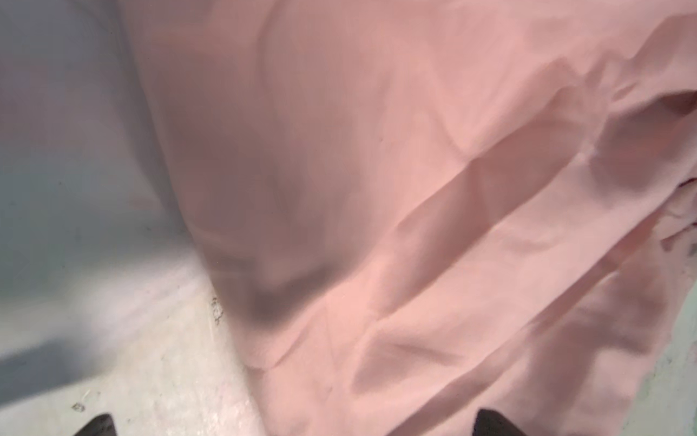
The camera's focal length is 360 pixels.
> I want to know how far point (608, 154) is from point (551, 207). Answer in metres.
0.044
> In the actual world, point (451, 179) is how far from point (20, 77)? Answer in metres.
0.143
> I'm checking: point (551, 207) further than 0.24 m from the camera? Yes or no?
No.
